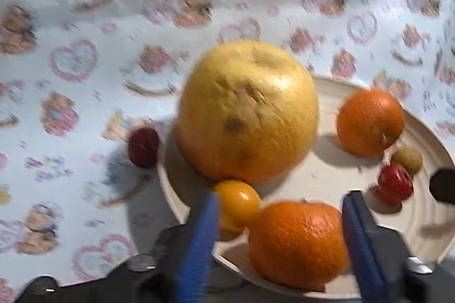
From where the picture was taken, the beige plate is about 0.229 m away.
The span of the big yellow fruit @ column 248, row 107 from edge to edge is 0.080 m.
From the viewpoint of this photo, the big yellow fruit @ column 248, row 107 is 0.174 m away.
